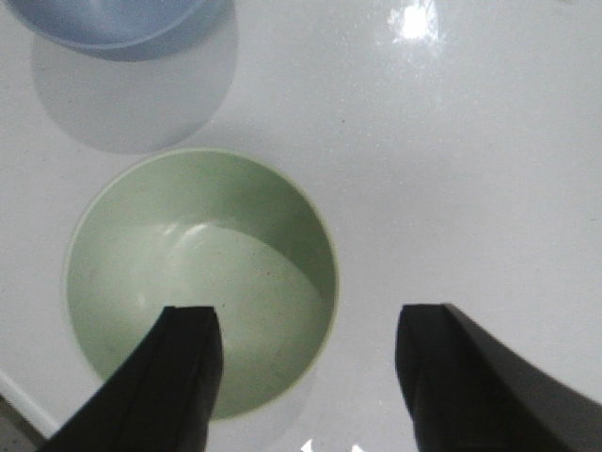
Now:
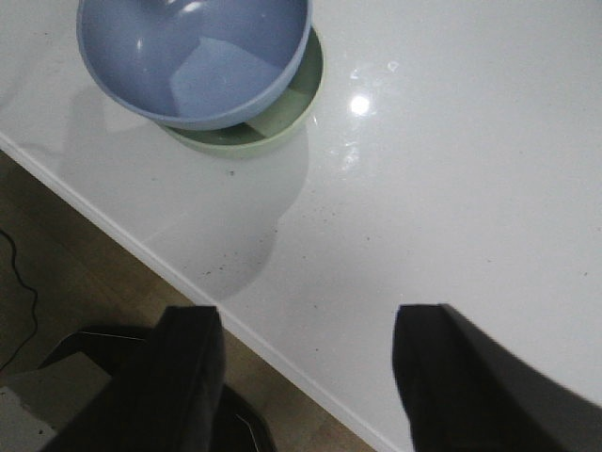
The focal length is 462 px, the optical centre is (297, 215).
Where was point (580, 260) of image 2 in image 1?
out of view
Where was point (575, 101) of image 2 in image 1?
out of view
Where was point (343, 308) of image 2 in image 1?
out of view
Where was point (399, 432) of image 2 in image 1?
out of view
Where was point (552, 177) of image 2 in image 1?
out of view
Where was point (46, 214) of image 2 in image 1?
hidden
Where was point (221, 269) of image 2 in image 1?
out of view
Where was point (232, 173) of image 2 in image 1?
hidden
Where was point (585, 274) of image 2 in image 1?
out of view
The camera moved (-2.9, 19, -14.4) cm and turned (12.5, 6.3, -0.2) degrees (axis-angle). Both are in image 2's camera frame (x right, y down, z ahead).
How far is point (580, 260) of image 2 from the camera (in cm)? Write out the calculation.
Same point in image 1: out of view, so can't triangulate
Depth ≈ 36.7 cm
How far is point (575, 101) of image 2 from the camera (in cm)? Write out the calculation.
Same point in image 1: out of view, so can't triangulate
Depth ≈ 41.7 cm
